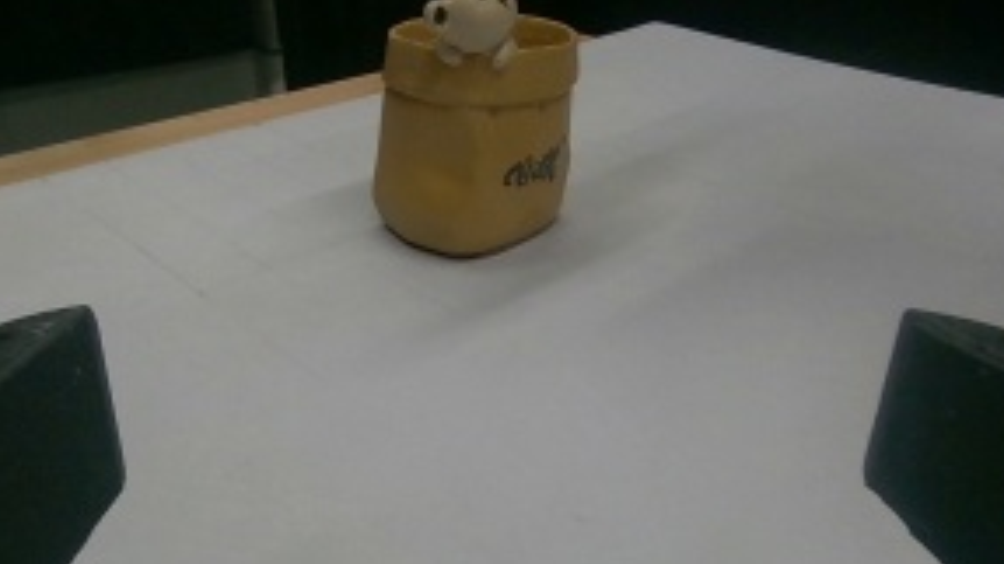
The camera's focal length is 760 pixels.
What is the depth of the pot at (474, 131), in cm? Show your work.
Physical size ≈ 7.2 cm
Edge pixels: (383, 101), (568, 120)
Apparent size = √((568 − 383)² + (120 − 101)²) = 186 px
Depth = focal length × physical size ÷ apparent size = 760 × 7.2 ÷ 186 = 29.4 cm
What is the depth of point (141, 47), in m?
1.641
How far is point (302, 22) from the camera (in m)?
1.761
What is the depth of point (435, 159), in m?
0.287
